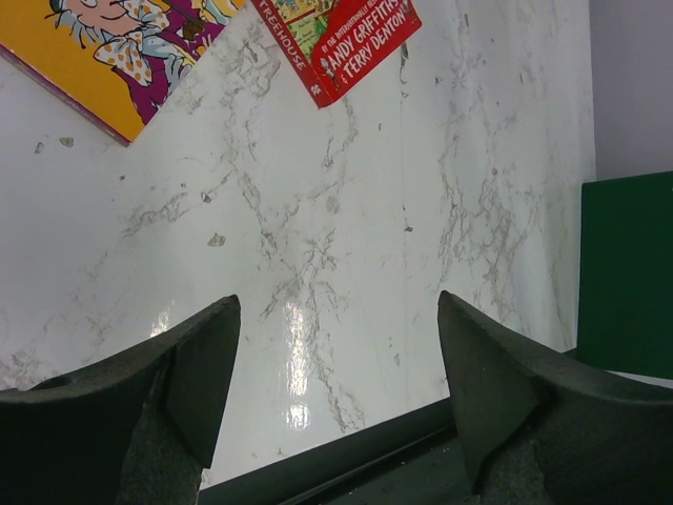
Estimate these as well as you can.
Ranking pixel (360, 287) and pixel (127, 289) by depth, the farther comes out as pixel (360, 287).
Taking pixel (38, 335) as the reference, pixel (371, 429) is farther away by 13.9 centimetres.
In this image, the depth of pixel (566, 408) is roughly 6.2 centimetres.
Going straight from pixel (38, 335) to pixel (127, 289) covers 4.1 centimetres.
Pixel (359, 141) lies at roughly 31.8 centimetres from the camera.
